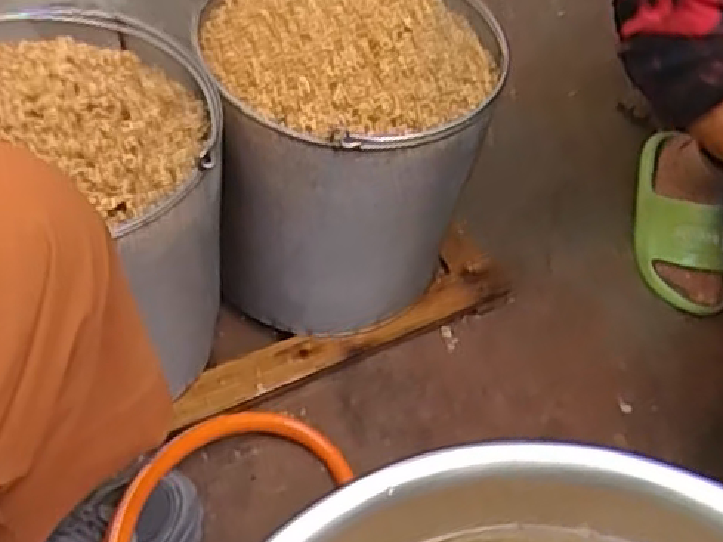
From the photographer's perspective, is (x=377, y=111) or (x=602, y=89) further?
(x=602, y=89)

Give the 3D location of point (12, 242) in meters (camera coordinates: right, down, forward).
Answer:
(-0.164, -0.013, 0.381)

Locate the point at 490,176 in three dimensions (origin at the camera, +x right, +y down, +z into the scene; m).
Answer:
(0.172, -0.127, 1.112)

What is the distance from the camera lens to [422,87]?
28.37 inches

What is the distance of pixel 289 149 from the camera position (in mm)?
709

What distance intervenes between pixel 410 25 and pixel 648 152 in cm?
54.1

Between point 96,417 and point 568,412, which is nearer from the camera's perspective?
point 96,417

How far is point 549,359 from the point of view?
3.229 ft

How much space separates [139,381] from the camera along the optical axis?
561 millimetres

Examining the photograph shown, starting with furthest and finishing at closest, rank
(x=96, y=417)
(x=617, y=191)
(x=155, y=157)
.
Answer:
1. (x=617, y=191)
2. (x=155, y=157)
3. (x=96, y=417)

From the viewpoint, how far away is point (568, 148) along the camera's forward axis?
1.200 metres

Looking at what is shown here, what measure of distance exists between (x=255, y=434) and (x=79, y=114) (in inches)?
14.62

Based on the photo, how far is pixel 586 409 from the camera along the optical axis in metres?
0.959

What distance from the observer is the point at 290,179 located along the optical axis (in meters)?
0.735

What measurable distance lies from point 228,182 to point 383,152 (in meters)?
0.166

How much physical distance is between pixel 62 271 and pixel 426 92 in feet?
1.358

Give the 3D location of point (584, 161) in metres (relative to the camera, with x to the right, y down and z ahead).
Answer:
(0.319, -0.157, 1.193)

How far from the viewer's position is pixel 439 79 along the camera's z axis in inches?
28.71

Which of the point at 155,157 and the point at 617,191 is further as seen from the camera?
the point at 617,191

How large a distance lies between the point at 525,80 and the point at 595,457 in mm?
719

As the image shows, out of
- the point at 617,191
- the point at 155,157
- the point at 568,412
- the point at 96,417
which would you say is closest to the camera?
the point at 96,417

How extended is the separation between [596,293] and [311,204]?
0.467 meters

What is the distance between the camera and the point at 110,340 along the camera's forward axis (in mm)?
535
